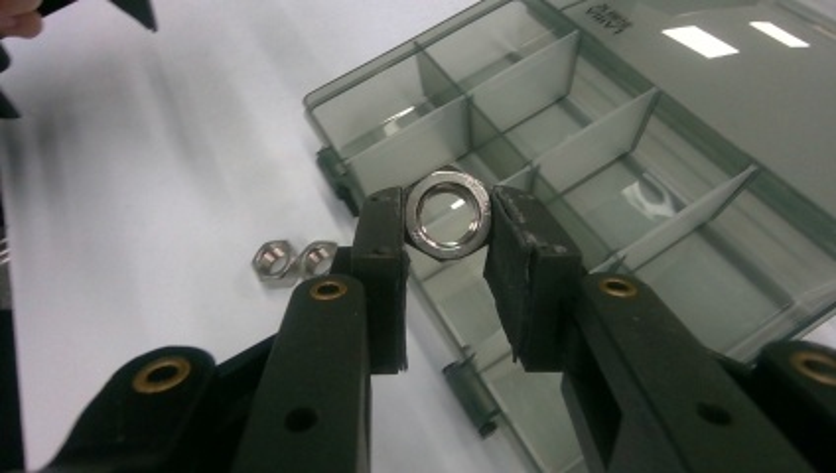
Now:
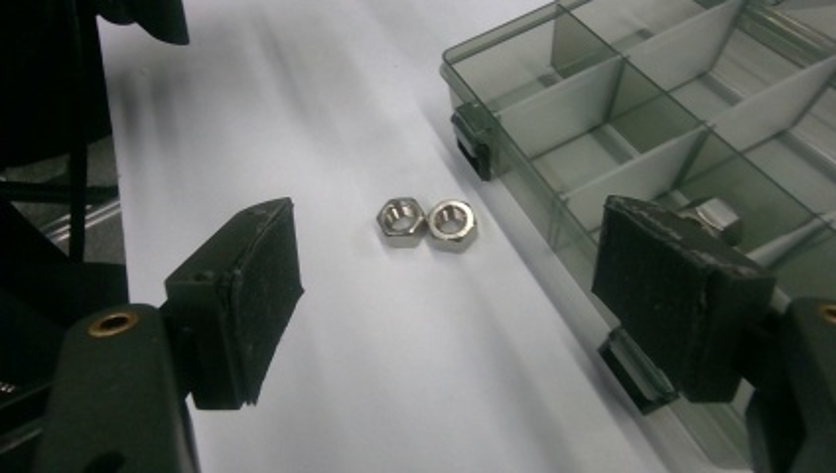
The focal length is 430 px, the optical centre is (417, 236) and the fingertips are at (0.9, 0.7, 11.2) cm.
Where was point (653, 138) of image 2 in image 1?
[505, 170]
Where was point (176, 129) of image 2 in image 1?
[63, 176]
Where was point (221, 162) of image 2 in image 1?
[109, 209]
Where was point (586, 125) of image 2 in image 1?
[453, 154]
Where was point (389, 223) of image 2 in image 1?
[265, 266]
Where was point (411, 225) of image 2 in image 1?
[283, 267]
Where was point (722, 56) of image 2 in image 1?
[575, 81]
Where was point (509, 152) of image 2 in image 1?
[363, 196]
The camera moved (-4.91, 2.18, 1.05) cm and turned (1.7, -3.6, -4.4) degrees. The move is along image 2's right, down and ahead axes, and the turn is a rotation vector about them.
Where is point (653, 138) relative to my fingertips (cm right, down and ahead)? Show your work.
Match in image 1: (505, 170)
Lens distortion: small
Without the rotation = (505, 170) rotated by (-1.7, 3.6, 4.4) degrees = (538, 190)
Disparity in x = 538 - 653 = -115 px
Pixels from centre = 538 - 417 = 121 px
Depth = (focal length · move right - pixels from centre · move ahead) / disparity = (430 · (-4.91) - 121 · 1.05) / (-115) = (-2111.3 - 127.05) / (-115) = -2238.35 / (-115) = 19.5 cm
Right of the camera = (x - centre x) · depth / focal length = (653 - 417) · 19.5 / 430 = 10.7 cm
Down from the camera = (y - centre y) · depth / focal length = (138 - 236) · 19.5 / 430 = -4.4 cm
From the fingertips = (right, down, depth) - fingertips = (10.7, -4.4, 19.5) - (0.9, 0.7, 11.2) = (9.8, -5.1, 8.3) cm
Between the fingers? no
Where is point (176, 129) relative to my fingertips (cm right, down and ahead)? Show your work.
Match in image 1: (63, 176)
Lens distortion: small
Without the rotation = (63, 176) rotated by (-1.7, 3.6, 4.4) degrees = (112, 167)
Disparity in x = 112 - 176 = -64 px
Pixels from centre = 112 - 417 = -305 px
Depth = (focal length · move right - pixels from centre · move ahead) / disparity = (430 · (-4.91) - (-305) · 1.05) / (-64) = (-2111.3 - (-320.25)) / (-64) = -1791.05 / (-64) = 28.0 cm
Right of the camera = (x - centre x) · depth / focal length = (176 - 417) · 28.0 / 430 = -15.7 cm
Down from the camera = (y - centre y) · depth / focal length = (129 - 236) · 28.0 / 430 = -7.0 cm
From the fingertips = (right, down, depth) - fingertips = (-15.7, -7.0, 28.0) - (0.9, 0.7, 11.2) = (-16.6, -7.7, 16.8) cm
Between the fingers? no
